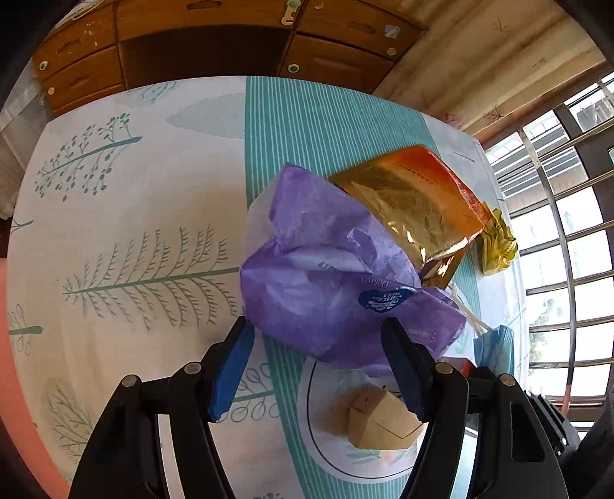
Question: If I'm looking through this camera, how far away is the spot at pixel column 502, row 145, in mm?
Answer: 487 millimetres

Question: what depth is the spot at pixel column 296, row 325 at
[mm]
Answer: 105 millimetres

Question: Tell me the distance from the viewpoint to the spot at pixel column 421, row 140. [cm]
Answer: 23.4 centimetres

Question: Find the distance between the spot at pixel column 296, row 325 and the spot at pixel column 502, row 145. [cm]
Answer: 79.7 centimetres

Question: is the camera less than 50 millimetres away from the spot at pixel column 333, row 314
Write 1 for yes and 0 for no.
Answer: 0

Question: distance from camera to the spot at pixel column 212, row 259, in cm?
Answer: 13.5 centimetres

